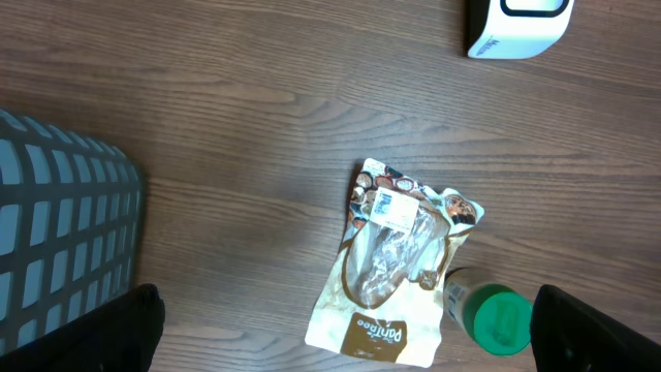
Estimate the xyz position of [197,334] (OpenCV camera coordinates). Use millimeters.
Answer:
(-158, 172, 390)

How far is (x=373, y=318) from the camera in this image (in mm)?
376

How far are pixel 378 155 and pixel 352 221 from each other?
84mm

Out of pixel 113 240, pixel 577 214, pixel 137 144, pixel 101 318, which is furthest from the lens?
pixel 577 214

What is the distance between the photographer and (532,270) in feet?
1.373

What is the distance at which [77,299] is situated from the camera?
25.0 centimetres

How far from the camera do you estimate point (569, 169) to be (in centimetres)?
41.7

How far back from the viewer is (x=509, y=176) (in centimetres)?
41.1

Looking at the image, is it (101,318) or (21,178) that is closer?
(101,318)

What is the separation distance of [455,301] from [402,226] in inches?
3.97

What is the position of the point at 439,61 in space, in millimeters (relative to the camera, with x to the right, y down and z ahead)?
(127, -149, 398)

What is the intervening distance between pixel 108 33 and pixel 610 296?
0.685 meters

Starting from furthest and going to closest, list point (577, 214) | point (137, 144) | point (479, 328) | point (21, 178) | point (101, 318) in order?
point (577, 214)
point (137, 144)
point (479, 328)
point (21, 178)
point (101, 318)

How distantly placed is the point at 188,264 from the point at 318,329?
0.170 meters

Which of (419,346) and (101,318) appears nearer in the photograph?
(101,318)

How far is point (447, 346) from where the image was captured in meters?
0.414

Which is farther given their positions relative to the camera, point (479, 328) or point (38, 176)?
point (479, 328)

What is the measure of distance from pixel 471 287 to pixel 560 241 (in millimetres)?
159

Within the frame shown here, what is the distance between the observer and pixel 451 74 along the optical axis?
0.400 meters

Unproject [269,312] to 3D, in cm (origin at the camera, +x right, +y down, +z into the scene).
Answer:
(-7.6, 14.8, 39.5)

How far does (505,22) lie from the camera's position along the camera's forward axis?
13.38 inches

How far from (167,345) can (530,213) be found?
18.31 inches

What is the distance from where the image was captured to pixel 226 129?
0.382 m
